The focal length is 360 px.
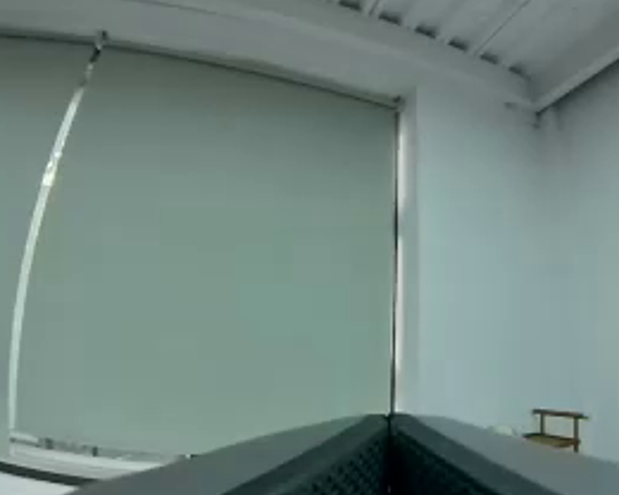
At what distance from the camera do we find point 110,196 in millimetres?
1710

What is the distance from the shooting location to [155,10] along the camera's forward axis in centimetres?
171.8

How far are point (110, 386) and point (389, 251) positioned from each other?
155.4 centimetres

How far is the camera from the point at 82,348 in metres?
1.55

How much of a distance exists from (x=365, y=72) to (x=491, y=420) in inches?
85.23

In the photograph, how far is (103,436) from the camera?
1497mm

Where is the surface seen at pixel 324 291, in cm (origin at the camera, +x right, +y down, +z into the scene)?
(7.6, 22.8, 185.6)

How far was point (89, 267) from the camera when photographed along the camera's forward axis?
64.11 inches

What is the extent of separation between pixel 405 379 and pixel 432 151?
1288 mm

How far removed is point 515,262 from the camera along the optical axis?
1.93 m

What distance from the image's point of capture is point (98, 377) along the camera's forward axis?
1.54 meters

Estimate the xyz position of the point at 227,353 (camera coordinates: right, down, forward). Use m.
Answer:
(-0.396, 0.497, 1.694)

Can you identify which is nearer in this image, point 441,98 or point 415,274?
point 415,274

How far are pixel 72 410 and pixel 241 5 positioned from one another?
6.971ft

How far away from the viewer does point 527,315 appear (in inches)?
73.85

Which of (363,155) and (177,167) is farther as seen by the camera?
(363,155)

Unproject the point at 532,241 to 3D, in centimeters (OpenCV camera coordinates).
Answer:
(140.2, -3.6, 199.7)

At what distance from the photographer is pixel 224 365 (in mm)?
1682

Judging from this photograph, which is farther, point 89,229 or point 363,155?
point 363,155

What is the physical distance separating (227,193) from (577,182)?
2186 millimetres

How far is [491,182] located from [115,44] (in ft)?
7.80
